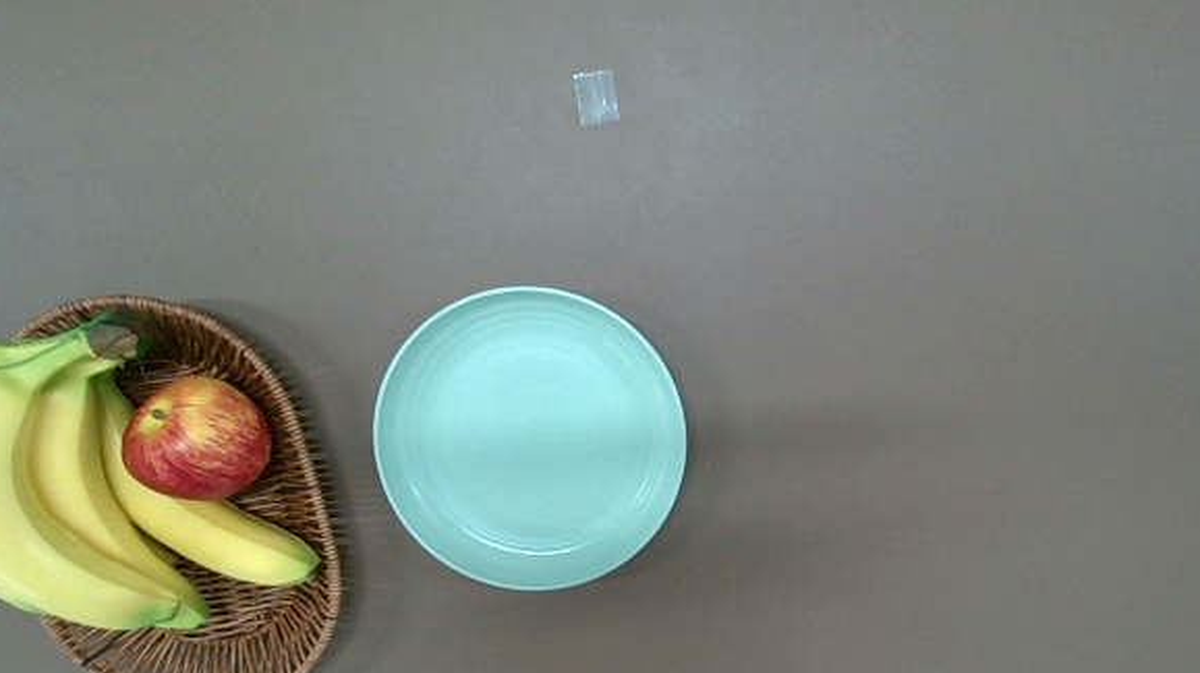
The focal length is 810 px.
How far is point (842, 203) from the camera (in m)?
0.50
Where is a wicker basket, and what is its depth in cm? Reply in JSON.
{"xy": [264, 636], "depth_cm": 55.0}
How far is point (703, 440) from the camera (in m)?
0.53
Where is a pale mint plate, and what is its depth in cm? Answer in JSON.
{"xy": [531, 417], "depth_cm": 52.6}
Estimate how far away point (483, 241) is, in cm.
50.7
